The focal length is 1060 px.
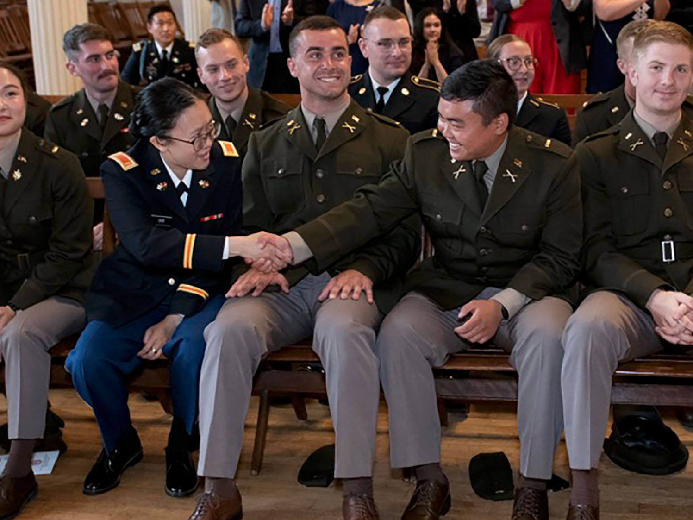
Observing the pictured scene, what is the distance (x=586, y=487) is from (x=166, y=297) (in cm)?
136

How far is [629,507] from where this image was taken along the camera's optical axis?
299cm

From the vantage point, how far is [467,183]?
3092mm

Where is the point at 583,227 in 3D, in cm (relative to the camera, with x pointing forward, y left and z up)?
(310, -69, 10)

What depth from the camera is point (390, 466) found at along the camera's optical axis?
3.02 m

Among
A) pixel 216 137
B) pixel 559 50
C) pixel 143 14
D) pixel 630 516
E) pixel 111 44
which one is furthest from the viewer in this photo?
pixel 143 14

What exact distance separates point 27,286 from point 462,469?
146 centimetres

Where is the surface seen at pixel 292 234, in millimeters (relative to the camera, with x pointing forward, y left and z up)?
(3156, 162, 78)

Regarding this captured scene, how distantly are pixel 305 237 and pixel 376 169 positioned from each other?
1.37 ft

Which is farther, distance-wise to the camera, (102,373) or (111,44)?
(111,44)

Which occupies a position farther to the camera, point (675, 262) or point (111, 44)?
point (111, 44)

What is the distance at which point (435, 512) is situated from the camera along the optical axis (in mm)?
2843

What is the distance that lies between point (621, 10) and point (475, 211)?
2.56m

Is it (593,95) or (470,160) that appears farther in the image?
(593,95)

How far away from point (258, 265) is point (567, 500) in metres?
1.12

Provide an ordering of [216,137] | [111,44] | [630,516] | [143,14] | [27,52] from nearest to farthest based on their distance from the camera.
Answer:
[630,516], [216,137], [111,44], [27,52], [143,14]

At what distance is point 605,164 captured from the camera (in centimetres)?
312

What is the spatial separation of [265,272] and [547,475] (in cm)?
100

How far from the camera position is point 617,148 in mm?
3145

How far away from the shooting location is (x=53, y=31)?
20.9 ft

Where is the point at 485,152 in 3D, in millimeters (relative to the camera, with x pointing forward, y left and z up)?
(3053, -399, 309)

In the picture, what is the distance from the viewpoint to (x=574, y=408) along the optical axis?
2.70 metres

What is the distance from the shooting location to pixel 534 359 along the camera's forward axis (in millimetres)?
2785
